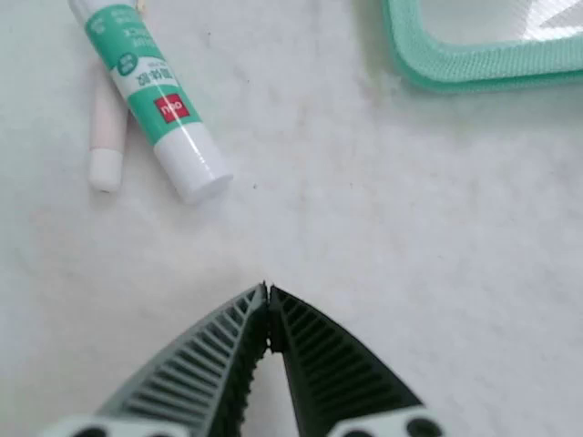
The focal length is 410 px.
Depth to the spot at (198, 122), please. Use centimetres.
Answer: 17.6 cm
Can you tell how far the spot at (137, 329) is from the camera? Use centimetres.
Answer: 18.5 cm
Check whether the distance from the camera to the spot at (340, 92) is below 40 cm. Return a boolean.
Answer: true
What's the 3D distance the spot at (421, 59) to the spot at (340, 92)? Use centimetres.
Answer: 3.6 cm
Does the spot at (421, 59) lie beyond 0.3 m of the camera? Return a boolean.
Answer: false
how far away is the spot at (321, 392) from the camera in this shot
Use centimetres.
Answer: 8.9 cm
